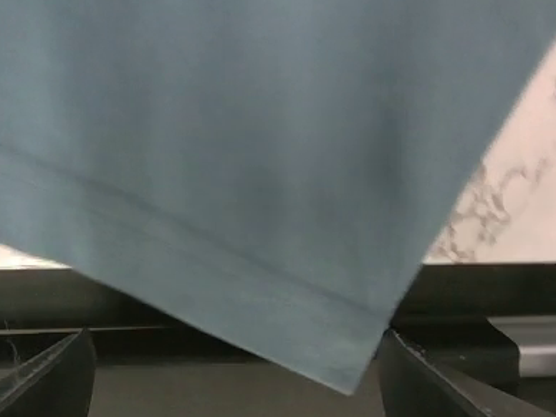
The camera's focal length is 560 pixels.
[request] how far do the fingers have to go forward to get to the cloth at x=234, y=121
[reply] 3.6 centimetres
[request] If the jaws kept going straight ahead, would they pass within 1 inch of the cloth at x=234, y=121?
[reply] no
